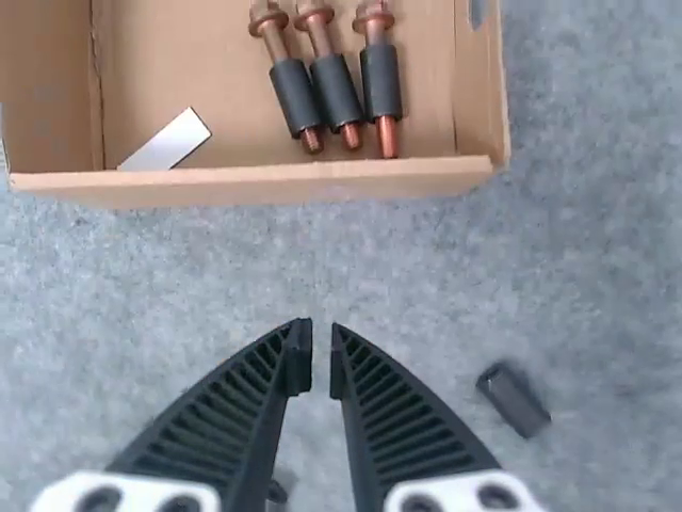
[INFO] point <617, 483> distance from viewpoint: 237 mm.
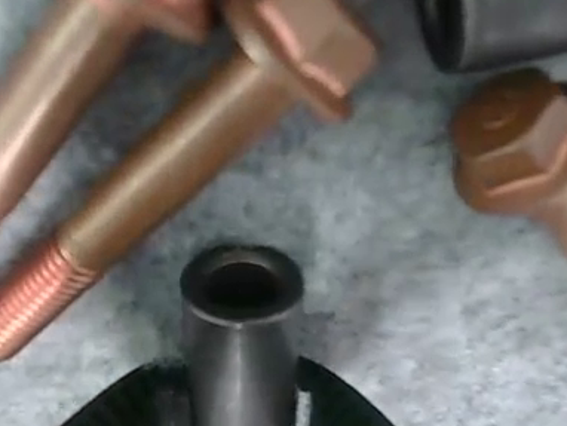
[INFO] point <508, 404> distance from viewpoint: 134 mm.
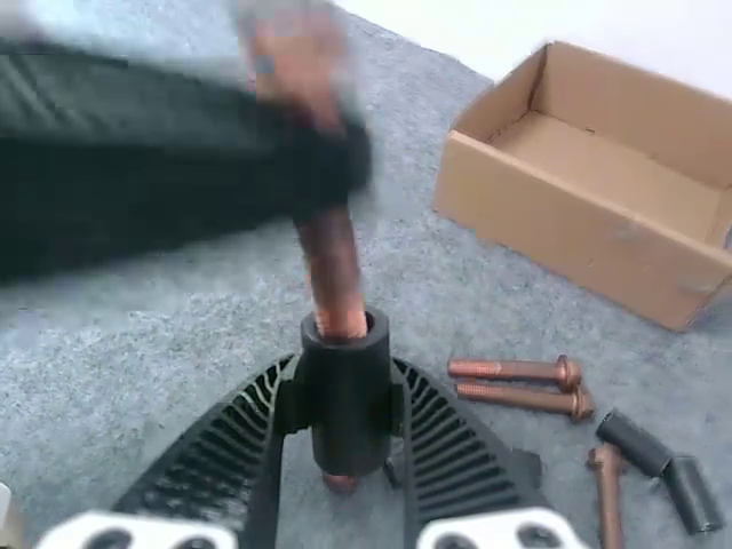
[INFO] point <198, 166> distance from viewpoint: 74 mm.
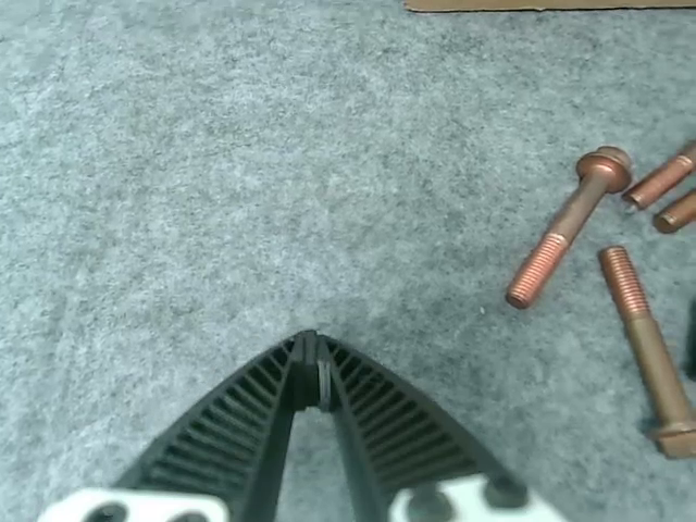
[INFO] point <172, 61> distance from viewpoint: 221 mm.
